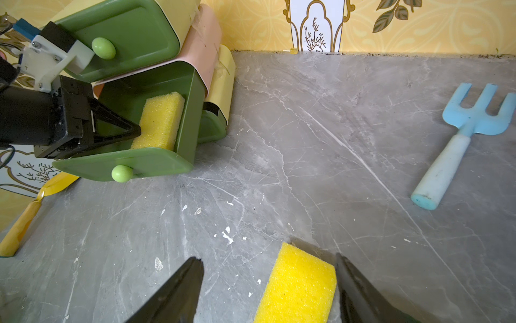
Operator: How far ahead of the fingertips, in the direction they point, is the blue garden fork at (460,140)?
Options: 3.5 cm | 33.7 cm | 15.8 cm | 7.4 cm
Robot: 15.8 cm
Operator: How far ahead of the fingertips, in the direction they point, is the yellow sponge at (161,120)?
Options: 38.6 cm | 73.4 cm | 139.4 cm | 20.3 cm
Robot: 20.3 cm
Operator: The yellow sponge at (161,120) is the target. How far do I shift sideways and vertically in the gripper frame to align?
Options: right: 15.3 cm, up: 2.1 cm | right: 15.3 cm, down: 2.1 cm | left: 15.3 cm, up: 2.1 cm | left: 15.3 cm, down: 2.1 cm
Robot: left: 15.3 cm, up: 2.1 cm
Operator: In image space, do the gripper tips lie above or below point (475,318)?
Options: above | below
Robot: above
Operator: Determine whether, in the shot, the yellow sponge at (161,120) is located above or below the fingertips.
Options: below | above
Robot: above
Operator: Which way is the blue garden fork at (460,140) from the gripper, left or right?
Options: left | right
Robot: right
